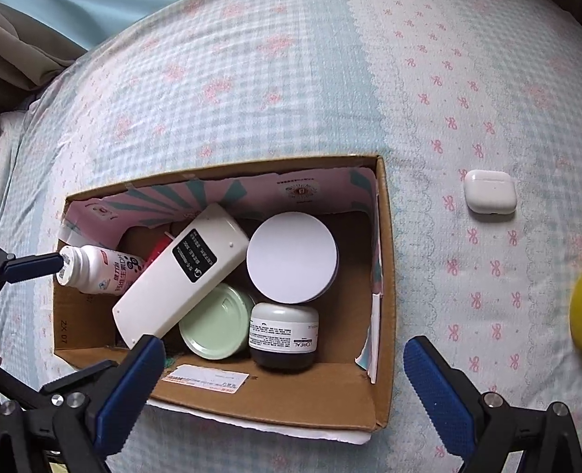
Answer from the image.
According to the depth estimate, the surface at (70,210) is 9.5 inches from the camera.
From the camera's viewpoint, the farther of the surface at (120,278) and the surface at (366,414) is the surface at (120,278).
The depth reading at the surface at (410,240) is 9.7 inches.
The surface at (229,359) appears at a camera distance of 9.1 inches.
